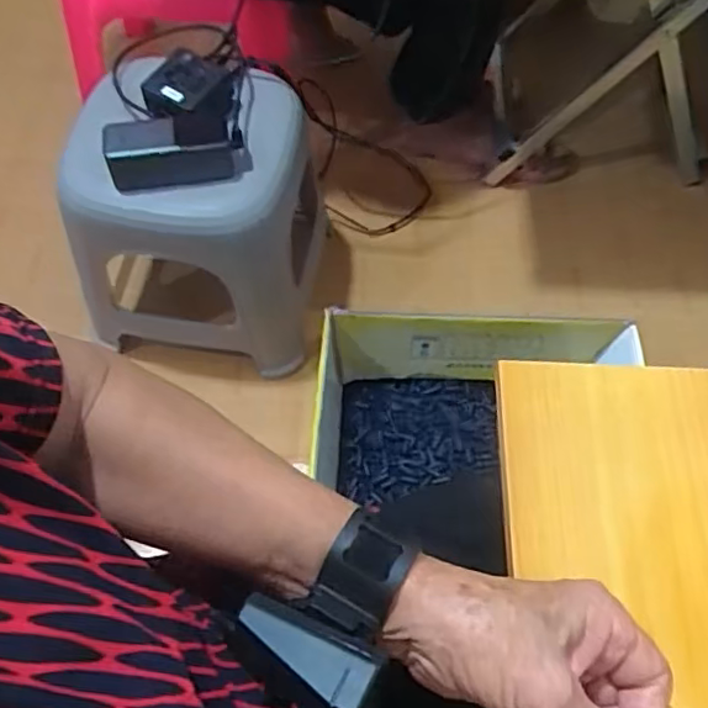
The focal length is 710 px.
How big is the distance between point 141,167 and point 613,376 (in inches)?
21.44

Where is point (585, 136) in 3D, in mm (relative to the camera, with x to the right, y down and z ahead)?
(411, -387, 1268)

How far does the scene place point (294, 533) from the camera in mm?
339

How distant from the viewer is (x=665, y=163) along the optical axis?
1257 millimetres

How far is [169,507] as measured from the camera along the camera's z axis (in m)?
0.353

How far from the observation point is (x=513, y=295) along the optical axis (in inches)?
45.75

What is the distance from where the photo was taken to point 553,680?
0.958ft

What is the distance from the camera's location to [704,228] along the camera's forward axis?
1.228m

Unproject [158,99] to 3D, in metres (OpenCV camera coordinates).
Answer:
(-0.220, -0.287, 0.803)

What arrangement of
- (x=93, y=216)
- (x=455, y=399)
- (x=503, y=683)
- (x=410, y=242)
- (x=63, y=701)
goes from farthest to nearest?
(x=410, y=242) > (x=455, y=399) > (x=93, y=216) > (x=503, y=683) > (x=63, y=701)

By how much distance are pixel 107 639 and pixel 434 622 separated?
137 mm

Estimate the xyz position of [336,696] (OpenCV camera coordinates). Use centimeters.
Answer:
(-0.7, 14.0, 29.3)

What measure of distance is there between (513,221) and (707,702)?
35.12 inches

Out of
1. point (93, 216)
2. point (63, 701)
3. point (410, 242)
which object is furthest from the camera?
point (410, 242)

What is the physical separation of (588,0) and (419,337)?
69.7 cm

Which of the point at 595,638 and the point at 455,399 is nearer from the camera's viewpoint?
the point at 595,638

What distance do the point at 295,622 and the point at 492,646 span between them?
0.086 meters

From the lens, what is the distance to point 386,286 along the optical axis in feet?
3.954

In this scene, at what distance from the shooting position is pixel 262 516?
342mm

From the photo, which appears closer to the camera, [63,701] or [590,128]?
[63,701]

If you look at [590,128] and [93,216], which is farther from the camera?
[590,128]

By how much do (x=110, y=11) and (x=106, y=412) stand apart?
34.14 inches

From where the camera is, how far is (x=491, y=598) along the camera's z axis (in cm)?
31.4
